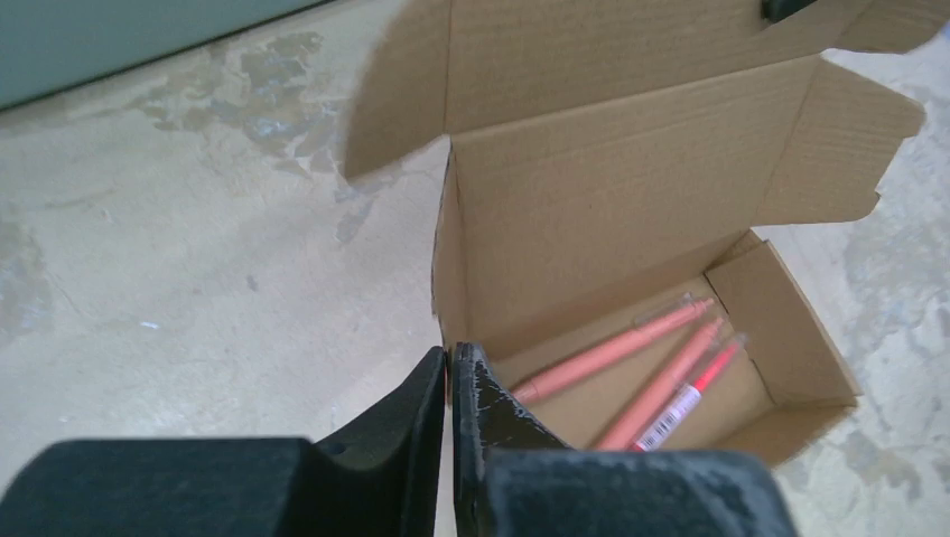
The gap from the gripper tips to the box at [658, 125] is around 111 mm.
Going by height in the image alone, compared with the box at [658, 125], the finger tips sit lower.
